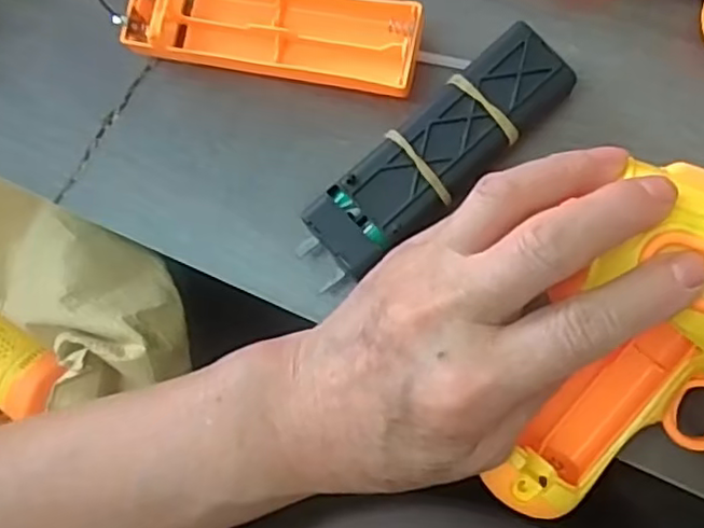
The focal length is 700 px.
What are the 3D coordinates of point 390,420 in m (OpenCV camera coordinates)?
(0.011, 0.044, 0.200)

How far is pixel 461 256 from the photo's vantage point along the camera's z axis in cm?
19.7

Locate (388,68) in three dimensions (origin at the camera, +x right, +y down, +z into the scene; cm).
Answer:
(1.4, -7.3, 26.0)

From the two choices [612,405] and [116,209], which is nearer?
[612,405]

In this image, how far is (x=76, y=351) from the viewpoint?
12.29 inches

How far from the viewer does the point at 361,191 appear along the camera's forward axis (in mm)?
252

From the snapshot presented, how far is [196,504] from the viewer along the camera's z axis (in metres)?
0.23

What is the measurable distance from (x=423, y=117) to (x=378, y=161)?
2.3 centimetres

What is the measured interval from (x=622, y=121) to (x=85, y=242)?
23.7 cm

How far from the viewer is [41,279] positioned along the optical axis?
1.098ft

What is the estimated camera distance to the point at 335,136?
0.27m

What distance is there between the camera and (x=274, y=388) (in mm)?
232

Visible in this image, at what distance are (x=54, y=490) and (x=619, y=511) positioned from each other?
0.965ft

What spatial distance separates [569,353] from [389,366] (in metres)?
0.05

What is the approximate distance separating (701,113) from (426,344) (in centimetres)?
15.2

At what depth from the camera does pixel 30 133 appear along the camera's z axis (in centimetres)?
29.4

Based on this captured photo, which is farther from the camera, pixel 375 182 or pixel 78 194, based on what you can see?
pixel 78 194

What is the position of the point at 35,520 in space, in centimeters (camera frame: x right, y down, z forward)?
(-10.0, 8.2, 23.6)

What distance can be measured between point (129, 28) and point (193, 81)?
2.9 centimetres

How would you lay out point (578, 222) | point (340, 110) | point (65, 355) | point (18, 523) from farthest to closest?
point (65, 355), point (340, 110), point (18, 523), point (578, 222)

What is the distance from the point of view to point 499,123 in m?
0.25

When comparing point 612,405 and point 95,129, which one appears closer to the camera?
point 612,405

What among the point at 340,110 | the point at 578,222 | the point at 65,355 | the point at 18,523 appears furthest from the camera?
the point at 65,355
